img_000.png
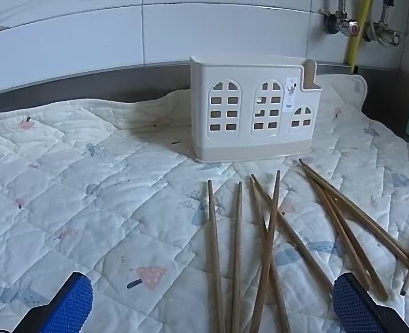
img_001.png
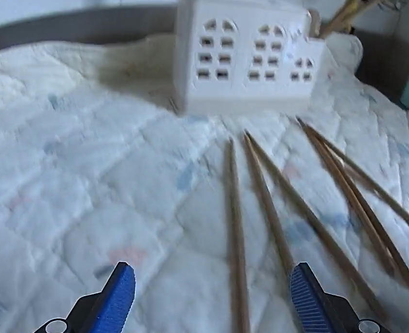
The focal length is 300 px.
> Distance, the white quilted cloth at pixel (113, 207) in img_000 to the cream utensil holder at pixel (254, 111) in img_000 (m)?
0.223
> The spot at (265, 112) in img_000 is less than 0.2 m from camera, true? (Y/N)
N.
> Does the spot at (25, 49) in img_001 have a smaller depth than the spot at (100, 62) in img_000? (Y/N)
Y.
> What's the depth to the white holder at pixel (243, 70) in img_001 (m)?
0.334
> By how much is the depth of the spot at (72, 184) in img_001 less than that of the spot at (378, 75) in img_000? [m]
0.378
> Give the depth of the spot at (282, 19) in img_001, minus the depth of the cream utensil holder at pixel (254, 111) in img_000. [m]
-0.098
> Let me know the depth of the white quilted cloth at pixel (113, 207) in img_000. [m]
0.336
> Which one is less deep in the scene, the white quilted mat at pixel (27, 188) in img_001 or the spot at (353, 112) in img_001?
white quilted mat at pixel (27, 188) in img_001
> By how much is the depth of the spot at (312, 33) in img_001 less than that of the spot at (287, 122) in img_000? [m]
0.080
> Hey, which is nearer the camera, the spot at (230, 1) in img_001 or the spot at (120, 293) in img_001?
spot at (120, 293) in img_001
